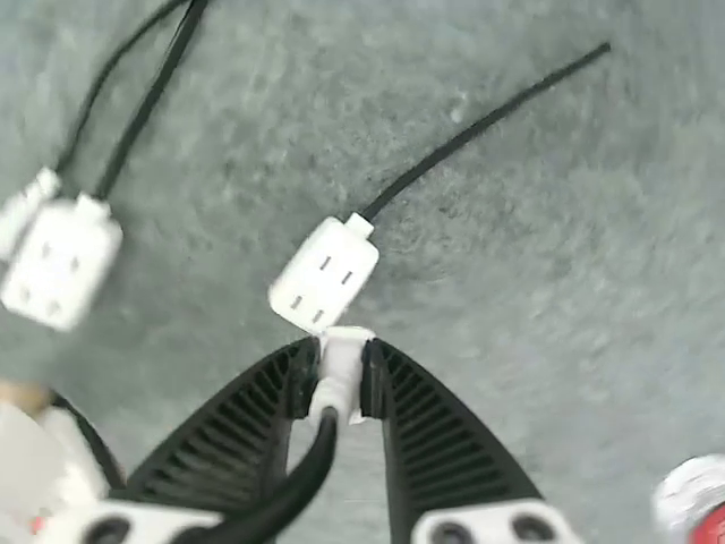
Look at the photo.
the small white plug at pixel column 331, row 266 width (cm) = 3.3
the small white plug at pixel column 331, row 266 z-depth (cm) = 22.6
